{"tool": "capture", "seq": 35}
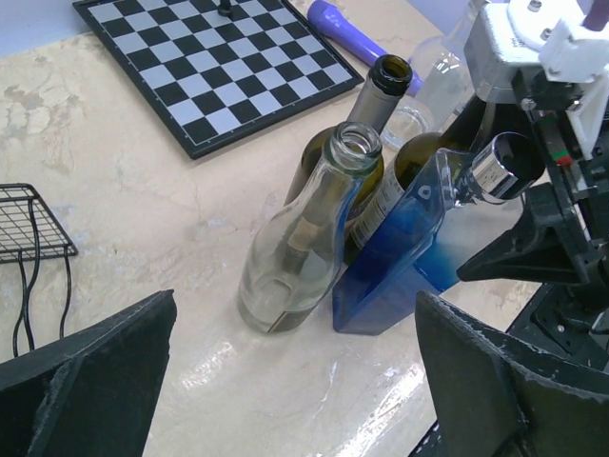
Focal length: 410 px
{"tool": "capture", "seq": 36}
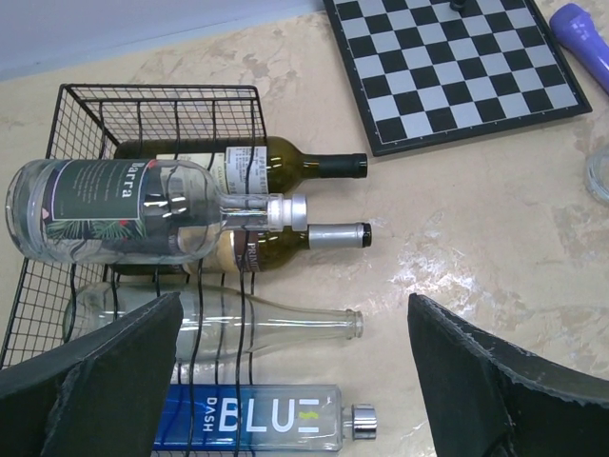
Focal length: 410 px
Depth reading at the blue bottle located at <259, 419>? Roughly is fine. approximately 38 cm
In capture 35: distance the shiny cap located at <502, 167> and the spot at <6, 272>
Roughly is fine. approximately 47 cm
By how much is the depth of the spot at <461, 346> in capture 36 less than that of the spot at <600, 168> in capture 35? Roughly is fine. 11 cm
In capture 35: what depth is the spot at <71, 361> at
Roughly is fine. approximately 9 cm
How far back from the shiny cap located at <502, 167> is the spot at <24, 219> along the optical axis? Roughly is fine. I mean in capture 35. approximately 23 cm
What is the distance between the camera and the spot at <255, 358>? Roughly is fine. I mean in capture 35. approximately 44 cm
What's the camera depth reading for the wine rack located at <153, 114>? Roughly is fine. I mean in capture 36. approximately 58 cm
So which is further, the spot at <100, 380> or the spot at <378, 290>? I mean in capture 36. the spot at <378, 290>
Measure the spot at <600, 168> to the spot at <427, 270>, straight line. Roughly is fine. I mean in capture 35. approximately 13 cm
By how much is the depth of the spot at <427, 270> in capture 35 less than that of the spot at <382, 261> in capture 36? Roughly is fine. 21 cm
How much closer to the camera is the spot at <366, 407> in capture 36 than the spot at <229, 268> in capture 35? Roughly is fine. 9 cm
